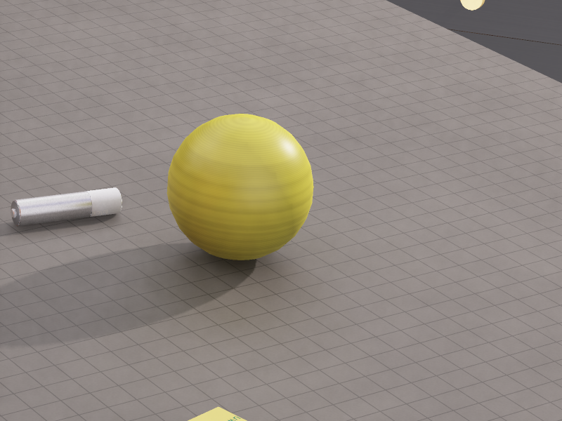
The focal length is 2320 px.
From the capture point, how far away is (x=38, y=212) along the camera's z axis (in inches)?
36.06

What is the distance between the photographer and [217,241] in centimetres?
88.2

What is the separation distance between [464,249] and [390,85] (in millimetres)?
188

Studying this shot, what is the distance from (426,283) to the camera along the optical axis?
0.90 meters

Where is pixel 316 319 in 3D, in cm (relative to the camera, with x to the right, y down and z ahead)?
(1.3, 4.1, 86.2)

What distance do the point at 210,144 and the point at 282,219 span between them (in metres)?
0.04

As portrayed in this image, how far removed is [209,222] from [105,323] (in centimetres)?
6.1

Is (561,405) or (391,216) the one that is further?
(391,216)

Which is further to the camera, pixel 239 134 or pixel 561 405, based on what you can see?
pixel 239 134

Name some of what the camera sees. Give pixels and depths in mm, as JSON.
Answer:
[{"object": "battery", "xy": [66, 206], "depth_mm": 921}]

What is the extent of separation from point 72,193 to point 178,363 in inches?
5.16

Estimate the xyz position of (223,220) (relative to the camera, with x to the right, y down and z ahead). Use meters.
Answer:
(-0.022, 0.004, 0.875)

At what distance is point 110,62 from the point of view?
3.617 feet

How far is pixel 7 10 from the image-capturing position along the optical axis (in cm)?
116.0

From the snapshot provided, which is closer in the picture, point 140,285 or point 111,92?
point 140,285

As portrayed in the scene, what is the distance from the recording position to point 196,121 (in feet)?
3.41

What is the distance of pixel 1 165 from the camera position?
975 millimetres

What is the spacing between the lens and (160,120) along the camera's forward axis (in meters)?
1.04
